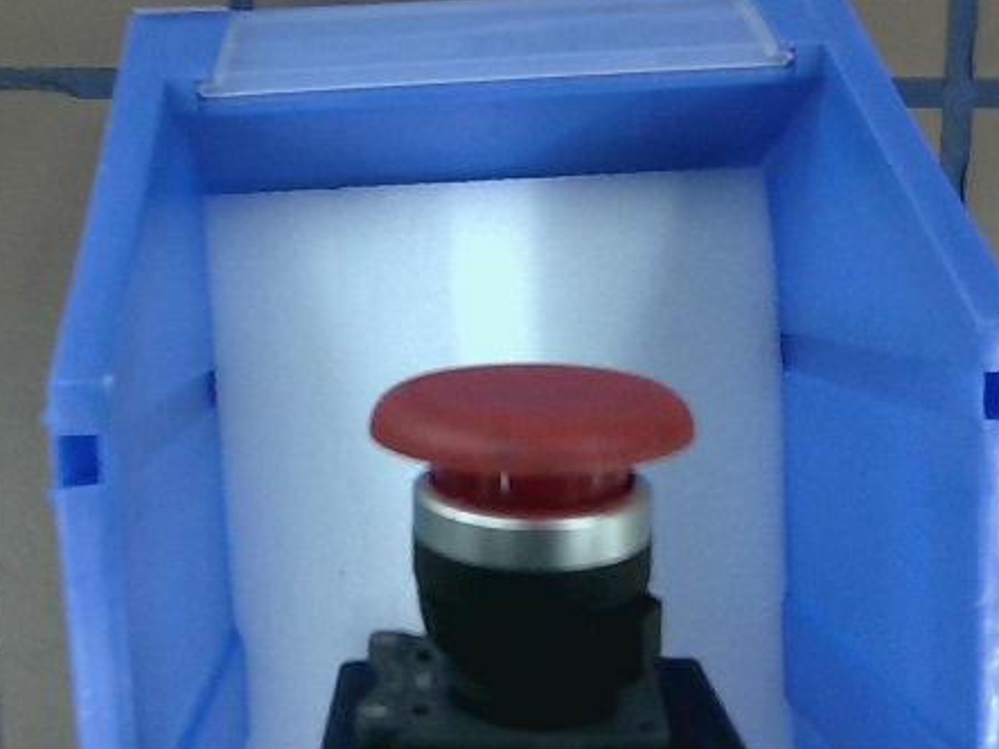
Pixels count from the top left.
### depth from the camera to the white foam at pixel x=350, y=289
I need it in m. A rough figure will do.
0.32 meters

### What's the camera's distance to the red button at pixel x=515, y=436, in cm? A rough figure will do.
14 centimeters

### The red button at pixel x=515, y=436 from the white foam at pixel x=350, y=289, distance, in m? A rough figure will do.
0.19 meters

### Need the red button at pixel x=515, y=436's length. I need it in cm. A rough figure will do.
4 centimeters

